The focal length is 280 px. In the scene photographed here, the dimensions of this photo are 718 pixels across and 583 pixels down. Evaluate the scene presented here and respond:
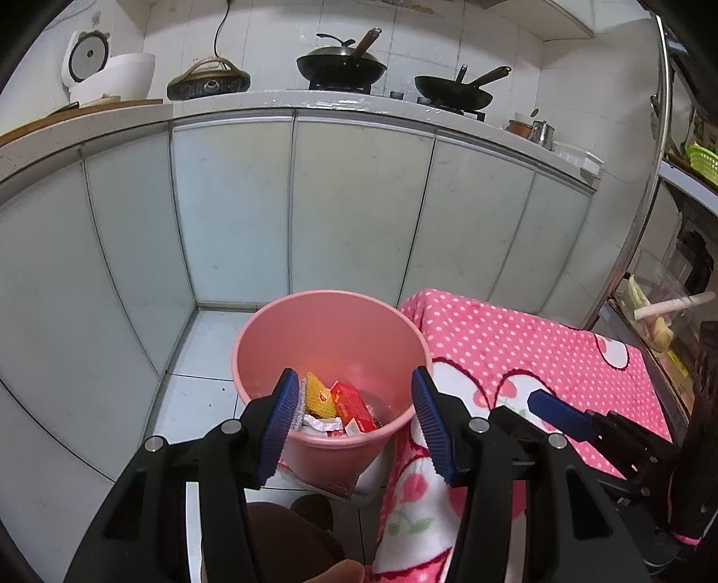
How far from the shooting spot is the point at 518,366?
315mm

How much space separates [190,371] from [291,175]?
673mm

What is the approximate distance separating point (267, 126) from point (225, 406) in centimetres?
78.1

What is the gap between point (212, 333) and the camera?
35.04 inches

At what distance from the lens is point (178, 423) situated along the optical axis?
0.61 metres

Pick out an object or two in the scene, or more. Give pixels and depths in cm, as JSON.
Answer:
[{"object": "pink bin", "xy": [332, 358], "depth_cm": 43.8}, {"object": "pink dotted blanket", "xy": [530, 358], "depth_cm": 32.6}]

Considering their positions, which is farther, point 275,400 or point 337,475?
point 337,475

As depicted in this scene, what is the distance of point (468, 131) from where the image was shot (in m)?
0.63

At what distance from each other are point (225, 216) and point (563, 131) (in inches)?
57.83

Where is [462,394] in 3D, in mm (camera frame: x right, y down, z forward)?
(114, 97, 272)

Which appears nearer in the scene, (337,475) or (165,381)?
(337,475)

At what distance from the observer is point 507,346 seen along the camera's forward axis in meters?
0.34

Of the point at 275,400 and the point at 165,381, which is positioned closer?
the point at 275,400

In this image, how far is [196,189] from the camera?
0.67 meters

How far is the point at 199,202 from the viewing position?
697 mm

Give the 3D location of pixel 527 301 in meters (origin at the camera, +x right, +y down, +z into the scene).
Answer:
(0.778, -0.015, 1.094)

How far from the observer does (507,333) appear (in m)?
0.36

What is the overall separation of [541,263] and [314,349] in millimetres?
1028
